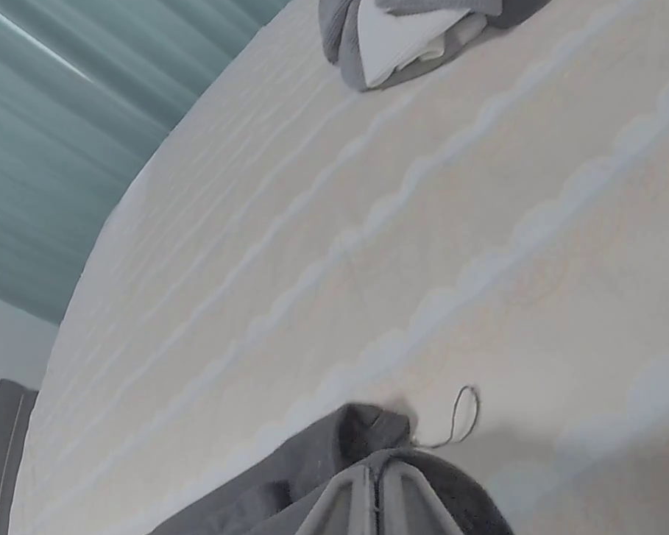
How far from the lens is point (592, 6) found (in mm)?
166

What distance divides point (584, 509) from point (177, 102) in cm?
171.4

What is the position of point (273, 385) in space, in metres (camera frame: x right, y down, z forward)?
(-0.035, 0.067, 0.210)

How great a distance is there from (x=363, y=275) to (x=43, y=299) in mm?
2613

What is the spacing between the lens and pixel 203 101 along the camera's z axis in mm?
1047

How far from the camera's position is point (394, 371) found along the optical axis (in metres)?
0.158

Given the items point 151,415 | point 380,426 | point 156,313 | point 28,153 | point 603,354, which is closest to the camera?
point 603,354

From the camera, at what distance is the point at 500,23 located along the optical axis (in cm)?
21.3

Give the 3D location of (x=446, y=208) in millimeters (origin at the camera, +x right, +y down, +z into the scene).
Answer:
(54, -29, 180)

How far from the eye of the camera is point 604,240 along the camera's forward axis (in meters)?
0.118

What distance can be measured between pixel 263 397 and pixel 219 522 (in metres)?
0.072

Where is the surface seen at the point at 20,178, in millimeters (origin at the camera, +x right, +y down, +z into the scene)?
(-1512, -424, 1522)

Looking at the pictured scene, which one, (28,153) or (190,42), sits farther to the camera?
(28,153)

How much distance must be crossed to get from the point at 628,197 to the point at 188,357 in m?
0.313

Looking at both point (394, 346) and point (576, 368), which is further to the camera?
point (394, 346)

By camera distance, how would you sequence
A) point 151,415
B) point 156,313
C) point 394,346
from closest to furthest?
point 394,346 < point 151,415 < point 156,313

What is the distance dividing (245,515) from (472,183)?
18.8 centimetres

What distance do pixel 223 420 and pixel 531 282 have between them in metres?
0.198

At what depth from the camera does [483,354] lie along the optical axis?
13.4 cm

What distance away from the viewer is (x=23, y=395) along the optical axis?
1.858m

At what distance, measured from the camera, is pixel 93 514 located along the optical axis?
12.68 inches

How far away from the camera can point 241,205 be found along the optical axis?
372mm

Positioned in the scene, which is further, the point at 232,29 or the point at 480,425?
the point at 232,29
